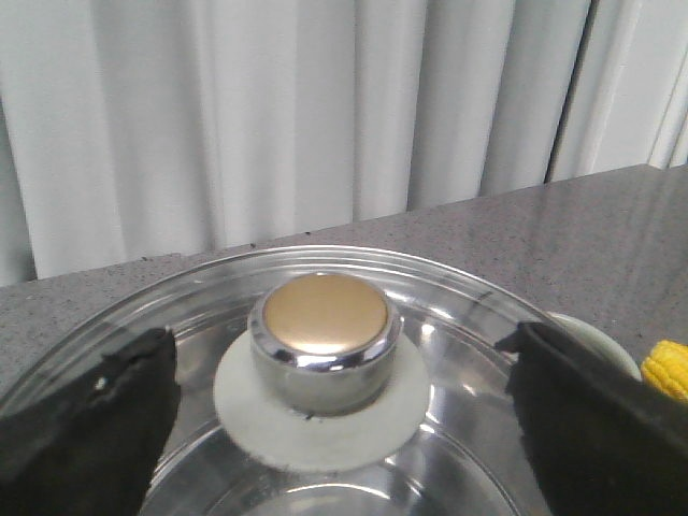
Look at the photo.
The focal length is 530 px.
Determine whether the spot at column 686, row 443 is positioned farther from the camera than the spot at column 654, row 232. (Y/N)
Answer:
N.
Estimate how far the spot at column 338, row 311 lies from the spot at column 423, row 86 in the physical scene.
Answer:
50.0 cm.
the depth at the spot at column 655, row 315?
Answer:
50.8 cm.
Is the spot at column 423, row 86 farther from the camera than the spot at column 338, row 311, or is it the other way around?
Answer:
The spot at column 423, row 86.
